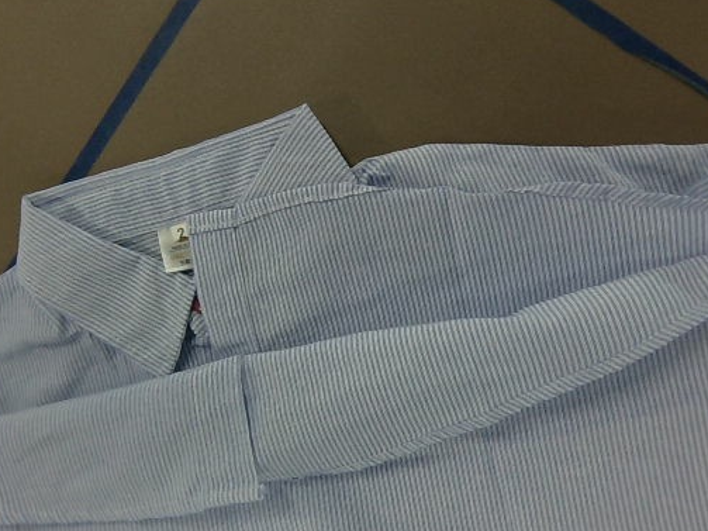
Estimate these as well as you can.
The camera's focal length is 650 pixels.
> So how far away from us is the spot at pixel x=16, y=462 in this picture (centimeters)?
34.4
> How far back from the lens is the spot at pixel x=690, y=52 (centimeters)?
29.8
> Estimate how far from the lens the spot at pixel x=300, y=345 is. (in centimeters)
32.0
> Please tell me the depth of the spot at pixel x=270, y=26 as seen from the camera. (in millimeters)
328
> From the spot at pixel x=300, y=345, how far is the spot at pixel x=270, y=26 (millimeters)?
161
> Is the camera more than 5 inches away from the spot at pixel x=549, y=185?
yes
